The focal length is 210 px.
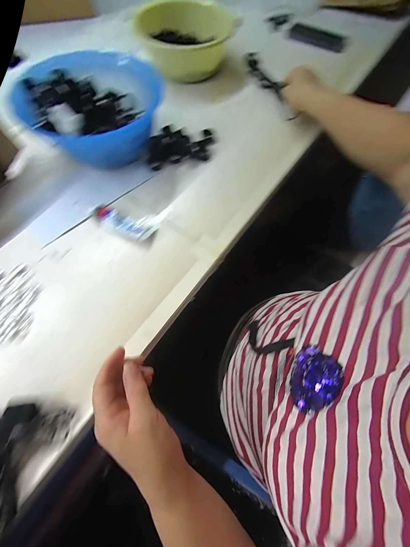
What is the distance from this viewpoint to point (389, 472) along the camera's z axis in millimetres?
141

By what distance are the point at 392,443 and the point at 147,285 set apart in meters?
0.32

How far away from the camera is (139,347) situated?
11.22 inches

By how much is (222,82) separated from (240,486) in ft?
3.05

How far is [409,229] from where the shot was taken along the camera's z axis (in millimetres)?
236

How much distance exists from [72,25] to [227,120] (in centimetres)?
57.4

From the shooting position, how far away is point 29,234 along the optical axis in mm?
351

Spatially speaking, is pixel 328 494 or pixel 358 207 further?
pixel 358 207

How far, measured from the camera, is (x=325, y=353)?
0.759 feet

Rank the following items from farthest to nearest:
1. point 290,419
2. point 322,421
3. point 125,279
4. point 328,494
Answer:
1. point 125,279
2. point 290,419
3. point 322,421
4. point 328,494

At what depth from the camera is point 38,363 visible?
28.3 centimetres

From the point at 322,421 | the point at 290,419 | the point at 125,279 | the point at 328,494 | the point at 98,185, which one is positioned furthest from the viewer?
the point at 98,185

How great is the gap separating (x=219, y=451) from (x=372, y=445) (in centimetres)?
38.1

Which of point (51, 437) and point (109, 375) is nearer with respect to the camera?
point (109, 375)

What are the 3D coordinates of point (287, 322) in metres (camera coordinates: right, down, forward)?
(0.130, 0.079, 0.319)

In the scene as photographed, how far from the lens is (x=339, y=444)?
6.84 inches

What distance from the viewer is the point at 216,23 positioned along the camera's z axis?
518mm

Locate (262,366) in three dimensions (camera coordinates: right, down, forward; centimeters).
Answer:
(8.7, 14.0, 30.2)

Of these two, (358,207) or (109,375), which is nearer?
(109,375)

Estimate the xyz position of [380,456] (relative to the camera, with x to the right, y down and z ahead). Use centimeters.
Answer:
(13.5, 14.2, 15.0)

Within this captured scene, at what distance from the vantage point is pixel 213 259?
341 millimetres

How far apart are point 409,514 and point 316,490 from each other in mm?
62

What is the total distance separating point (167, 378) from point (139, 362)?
23.8cm
